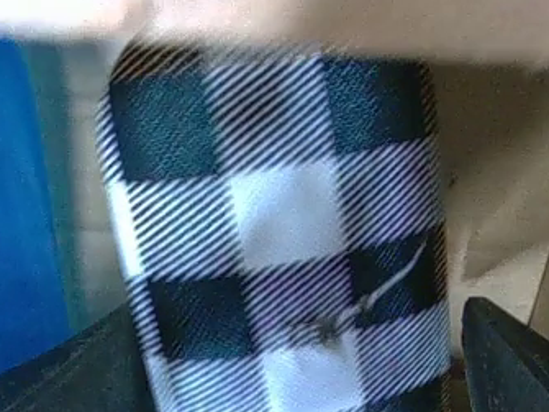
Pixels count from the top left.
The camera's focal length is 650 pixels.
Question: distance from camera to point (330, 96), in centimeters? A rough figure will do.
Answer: Maybe 10 centimeters.

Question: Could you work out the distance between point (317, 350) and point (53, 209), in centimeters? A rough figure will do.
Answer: About 7 centimeters apart.

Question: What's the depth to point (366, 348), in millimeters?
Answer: Somewhere near 115 millimeters.

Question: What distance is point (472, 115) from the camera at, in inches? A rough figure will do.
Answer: Approximately 5 inches.

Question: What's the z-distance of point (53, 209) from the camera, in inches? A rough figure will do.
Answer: Around 6 inches.

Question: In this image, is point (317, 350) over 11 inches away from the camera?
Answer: No

